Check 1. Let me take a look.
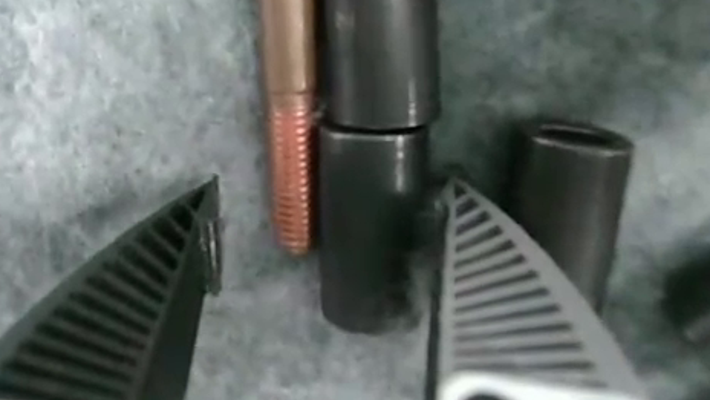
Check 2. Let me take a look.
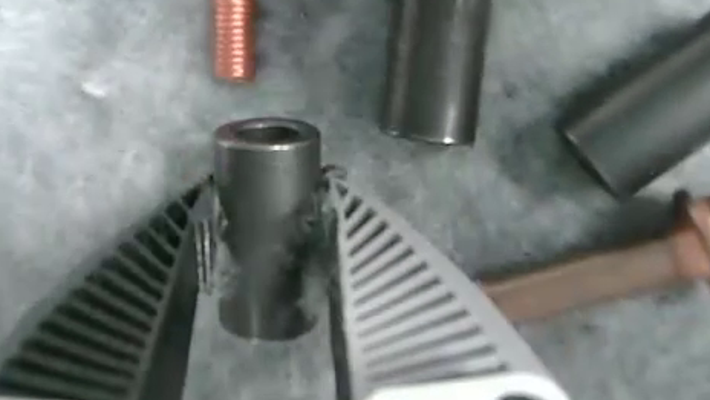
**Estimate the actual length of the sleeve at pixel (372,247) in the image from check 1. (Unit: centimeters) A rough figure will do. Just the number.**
3

